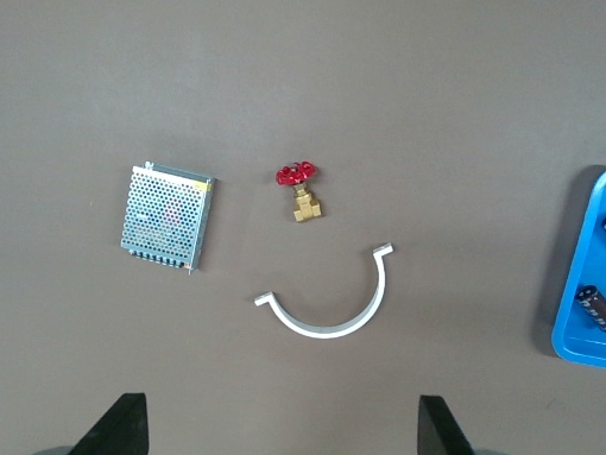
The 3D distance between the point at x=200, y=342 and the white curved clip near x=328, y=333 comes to 187 millimeters.
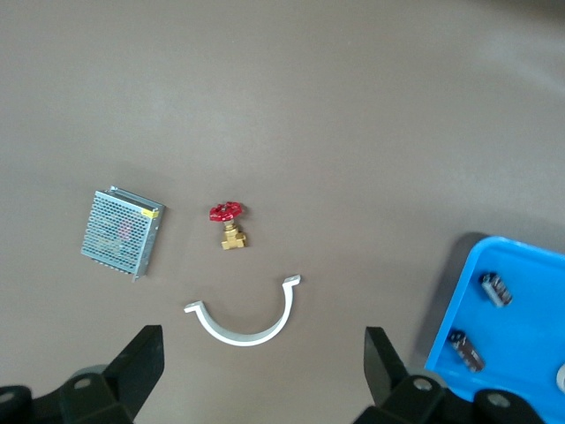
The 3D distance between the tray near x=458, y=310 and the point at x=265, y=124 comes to 425 millimeters.
